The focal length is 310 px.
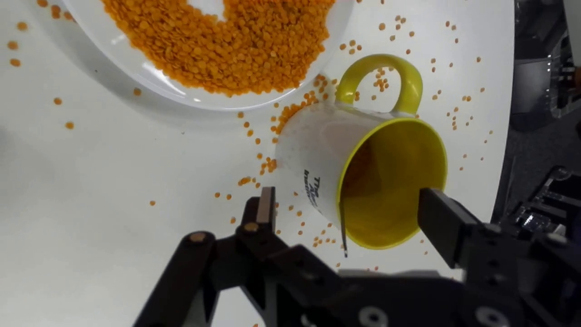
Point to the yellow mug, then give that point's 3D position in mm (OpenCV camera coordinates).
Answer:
(313, 140), at (18, -15, 201)

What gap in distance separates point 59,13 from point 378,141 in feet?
0.702

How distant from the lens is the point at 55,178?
0.634 ft

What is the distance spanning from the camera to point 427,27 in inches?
10.98

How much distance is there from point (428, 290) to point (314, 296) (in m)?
0.031

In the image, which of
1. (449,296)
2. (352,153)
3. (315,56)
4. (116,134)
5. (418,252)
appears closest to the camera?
(449,296)

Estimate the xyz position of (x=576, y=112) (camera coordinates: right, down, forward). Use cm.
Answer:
(156.3, -27.0, 167.5)

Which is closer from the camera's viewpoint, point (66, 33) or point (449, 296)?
point (449, 296)

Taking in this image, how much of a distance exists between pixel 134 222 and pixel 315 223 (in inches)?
5.92

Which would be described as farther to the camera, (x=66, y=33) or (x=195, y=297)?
(x=66, y=33)

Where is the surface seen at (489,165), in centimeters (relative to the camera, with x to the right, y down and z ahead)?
(24.3, 0.3, 37.1)

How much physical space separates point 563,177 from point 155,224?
7.076 feet

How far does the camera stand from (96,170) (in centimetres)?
20.1

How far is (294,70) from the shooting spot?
221 millimetres

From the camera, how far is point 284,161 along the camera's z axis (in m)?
0.244

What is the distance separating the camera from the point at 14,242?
0.193 m

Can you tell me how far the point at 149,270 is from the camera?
23.4cm

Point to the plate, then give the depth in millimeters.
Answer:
(117, 46), 177 millimeters

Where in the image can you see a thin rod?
(344,237)

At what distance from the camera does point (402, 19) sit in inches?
10.45
